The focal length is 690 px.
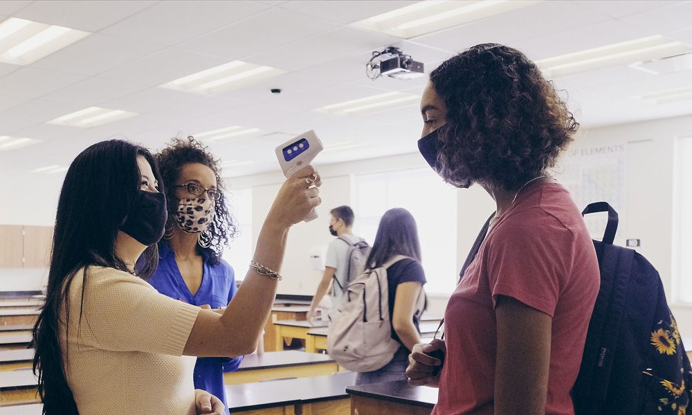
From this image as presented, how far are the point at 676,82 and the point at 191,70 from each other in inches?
161

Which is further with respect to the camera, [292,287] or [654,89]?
[292,287]

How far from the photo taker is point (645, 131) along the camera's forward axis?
7.47 metres

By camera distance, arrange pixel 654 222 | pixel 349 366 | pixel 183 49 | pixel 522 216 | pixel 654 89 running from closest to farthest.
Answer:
pixel 522 216, pixel 349 366, pixel 183 49, pixel 654 89, pixel 654 222

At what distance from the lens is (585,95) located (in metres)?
6.34

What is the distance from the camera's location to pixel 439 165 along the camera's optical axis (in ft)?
4.34

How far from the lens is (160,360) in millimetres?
1342

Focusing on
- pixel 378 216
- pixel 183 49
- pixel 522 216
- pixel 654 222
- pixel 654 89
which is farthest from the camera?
pixel 378 216

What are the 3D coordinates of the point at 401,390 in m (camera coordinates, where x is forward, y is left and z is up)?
(2.62, -0.21, -0.69)

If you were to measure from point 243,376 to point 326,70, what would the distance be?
2.79 metres

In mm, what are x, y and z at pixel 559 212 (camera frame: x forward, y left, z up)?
(1117, -344, -8)

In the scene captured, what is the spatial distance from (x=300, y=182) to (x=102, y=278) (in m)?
0.41

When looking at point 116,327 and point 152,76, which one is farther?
point 152,76

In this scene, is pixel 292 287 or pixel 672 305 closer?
pixel 672 305

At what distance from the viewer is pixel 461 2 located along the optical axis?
4.34 meters

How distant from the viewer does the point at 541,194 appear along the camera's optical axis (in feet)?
3.77

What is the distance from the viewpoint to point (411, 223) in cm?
314

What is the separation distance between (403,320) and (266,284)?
1686mm

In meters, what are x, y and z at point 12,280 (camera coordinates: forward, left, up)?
(12.09, 5.82, -1.27)

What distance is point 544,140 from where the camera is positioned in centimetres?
120

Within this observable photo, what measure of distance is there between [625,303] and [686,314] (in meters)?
6.79

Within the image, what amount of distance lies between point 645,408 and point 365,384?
1.91 m

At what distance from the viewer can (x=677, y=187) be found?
7.30m
